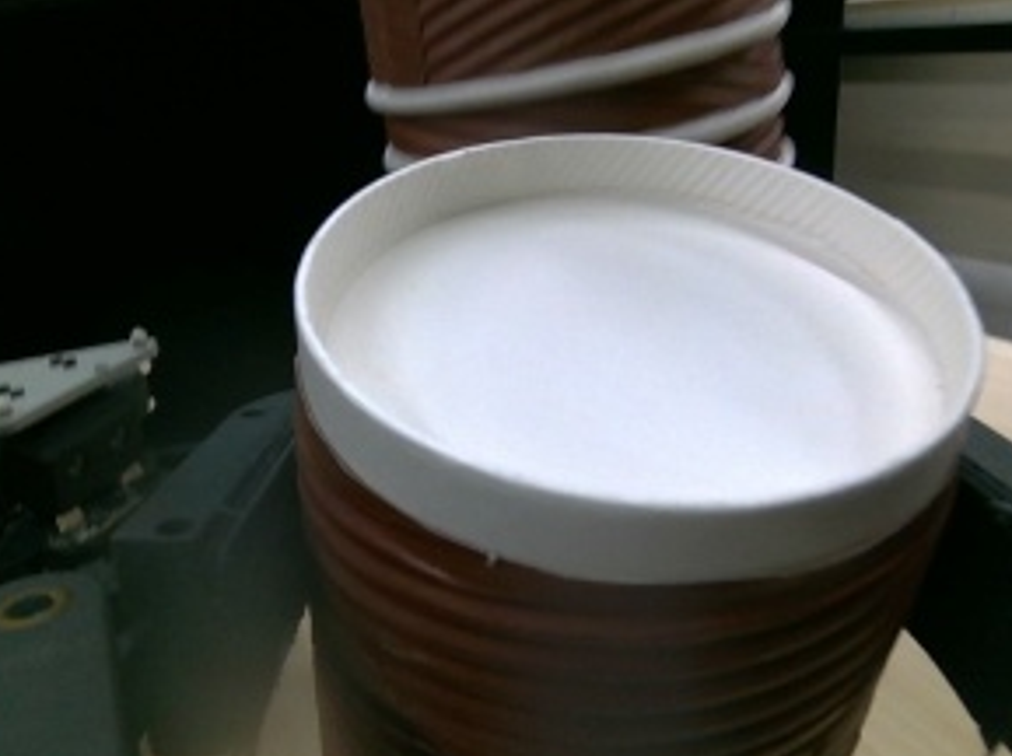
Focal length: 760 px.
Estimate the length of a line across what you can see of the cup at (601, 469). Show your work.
Actual span ≈ 5.8 cm
Edge pixels: (299, 471), (954, 467)
Span in the image = √((954 - 299)² + (471 - 467)²) = 655 px
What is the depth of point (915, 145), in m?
1.500
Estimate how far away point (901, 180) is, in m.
1.554
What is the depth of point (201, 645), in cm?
6.8
